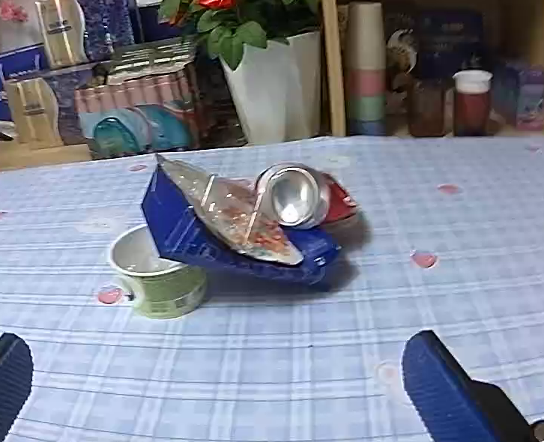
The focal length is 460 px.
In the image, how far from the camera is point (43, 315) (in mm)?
387

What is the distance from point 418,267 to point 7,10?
1025mm

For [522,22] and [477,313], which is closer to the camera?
[477,313]

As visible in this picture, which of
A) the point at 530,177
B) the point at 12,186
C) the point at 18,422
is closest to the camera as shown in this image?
the point at 18,422

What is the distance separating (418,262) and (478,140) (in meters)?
0.362

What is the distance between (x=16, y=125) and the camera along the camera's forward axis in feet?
3.133

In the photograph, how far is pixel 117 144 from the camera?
0.749 m

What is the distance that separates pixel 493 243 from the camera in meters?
0.433

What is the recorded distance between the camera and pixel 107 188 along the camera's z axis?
62.7 centimetres

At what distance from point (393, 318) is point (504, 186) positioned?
0.294 meters

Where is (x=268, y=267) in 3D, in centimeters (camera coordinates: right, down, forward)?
(-0.2, 3.5, 34.7)

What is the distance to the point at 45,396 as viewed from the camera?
0.985 ft

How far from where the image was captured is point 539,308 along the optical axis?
341mm

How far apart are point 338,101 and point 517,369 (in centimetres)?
49.2

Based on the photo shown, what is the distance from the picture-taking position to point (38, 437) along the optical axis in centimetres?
26.6

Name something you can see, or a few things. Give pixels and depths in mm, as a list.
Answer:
- crushed can (297, 198): 396 mm
- green paper cup (160, 280): 352 mm
- blue box (219, 231): 329 mm

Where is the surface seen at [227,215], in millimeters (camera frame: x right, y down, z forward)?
(-36, -5, 369)

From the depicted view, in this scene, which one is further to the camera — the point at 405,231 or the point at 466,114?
the point at 466,114
